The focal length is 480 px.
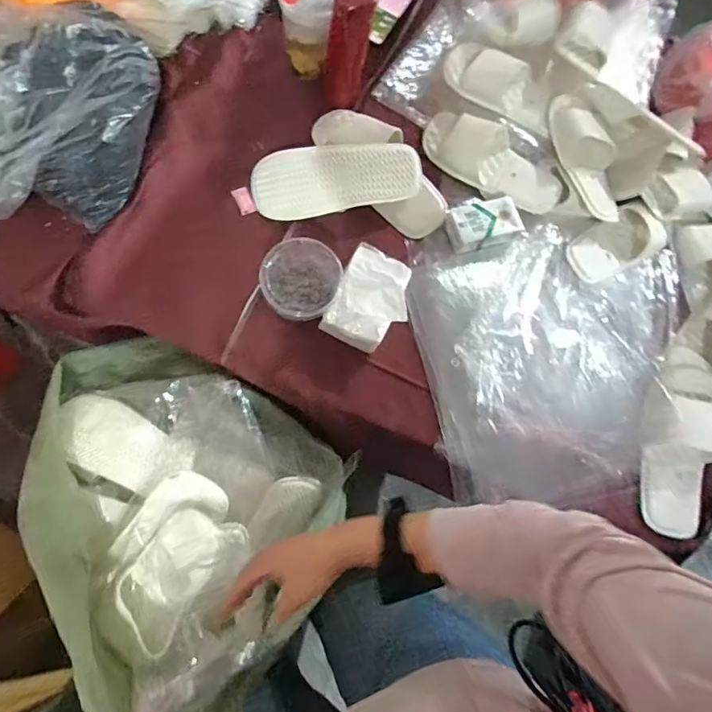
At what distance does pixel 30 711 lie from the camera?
63.7cm

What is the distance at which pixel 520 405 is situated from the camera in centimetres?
70.5

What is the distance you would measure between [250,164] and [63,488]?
52.8 cm

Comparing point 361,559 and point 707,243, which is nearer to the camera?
point 361,559

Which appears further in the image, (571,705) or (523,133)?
(523,133)

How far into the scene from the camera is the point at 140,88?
2.029 feet

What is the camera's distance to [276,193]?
71.7cm

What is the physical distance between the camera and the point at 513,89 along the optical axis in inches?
29.89

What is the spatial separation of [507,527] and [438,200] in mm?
495

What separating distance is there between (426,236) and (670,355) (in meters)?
0.400

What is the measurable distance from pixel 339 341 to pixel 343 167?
0.879 feet

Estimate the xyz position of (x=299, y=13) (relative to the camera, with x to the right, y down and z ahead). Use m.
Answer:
(-0.085, -0.514, 0.650)

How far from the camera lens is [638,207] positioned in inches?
30.14

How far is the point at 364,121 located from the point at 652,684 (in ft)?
2.433

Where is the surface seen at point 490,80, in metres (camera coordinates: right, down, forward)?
(0.220, -0.456, 0.749)

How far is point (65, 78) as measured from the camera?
0.562m

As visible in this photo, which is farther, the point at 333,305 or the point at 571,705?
the point at 333,305

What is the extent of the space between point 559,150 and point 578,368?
1.151 ft

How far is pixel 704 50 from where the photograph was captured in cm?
75.4

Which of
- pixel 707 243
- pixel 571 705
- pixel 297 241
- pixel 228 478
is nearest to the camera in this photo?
pixel 571 705

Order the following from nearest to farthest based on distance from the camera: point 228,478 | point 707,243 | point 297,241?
point 297,241 < point 228,478 < point 707,243

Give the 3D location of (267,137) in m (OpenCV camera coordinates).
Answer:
(-0.149, -0.364, 0.745)

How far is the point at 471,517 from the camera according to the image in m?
0.454
